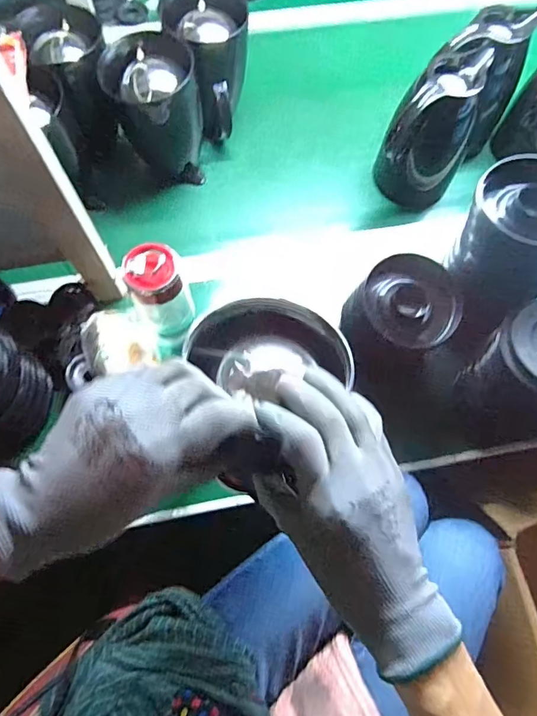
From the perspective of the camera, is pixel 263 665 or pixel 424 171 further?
pixel 424 171

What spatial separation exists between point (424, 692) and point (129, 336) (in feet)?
1.681

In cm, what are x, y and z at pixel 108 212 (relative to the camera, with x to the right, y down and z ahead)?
(-25.7, -23.5, 73.2)

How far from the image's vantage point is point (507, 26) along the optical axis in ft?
2.151

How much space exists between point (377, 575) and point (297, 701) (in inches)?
13.55

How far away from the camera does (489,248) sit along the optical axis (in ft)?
1.739

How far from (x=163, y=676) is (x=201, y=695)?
4.4 centimetres

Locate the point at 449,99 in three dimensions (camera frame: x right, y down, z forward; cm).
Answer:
(24.8, -35.6, 62.6)

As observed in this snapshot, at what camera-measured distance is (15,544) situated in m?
0.251

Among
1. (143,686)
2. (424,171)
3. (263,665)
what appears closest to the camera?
(143,686)

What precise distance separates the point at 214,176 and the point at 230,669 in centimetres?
70.5

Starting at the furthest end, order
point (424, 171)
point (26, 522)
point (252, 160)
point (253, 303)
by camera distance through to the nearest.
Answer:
1. point (252, 160)
2. point (424, 171)
3. point (253, 303)
4. point (26, 522)

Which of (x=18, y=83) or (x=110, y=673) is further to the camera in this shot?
(x=110, y=673)

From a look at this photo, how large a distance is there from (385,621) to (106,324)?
497 millimetres

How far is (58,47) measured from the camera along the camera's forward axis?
0.668 m

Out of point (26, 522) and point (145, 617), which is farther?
point (145, 617)

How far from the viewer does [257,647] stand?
48.6 centimetres

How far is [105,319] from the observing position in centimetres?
63.4

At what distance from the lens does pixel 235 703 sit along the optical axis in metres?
0.452

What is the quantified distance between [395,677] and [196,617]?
29.2 centimetres

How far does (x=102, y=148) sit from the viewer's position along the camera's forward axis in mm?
712

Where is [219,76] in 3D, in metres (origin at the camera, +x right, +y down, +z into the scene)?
(-0.077, -0.449, 0.721)

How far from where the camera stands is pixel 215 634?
1.603ft
